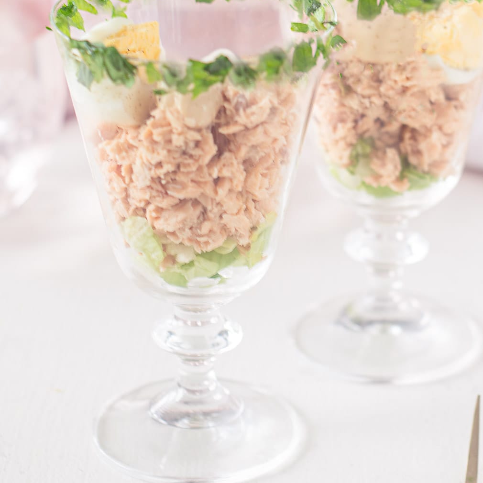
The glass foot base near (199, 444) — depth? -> The camera is 50.1 centimeters from the glass foot base near (199, 444).
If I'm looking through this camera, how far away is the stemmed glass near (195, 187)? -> Depth: 44.9 centimeters.
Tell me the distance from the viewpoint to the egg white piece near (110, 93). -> Estimated at 44.3 centimeters.
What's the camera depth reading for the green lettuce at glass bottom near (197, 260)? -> About 46.5 centimeters from the camera.
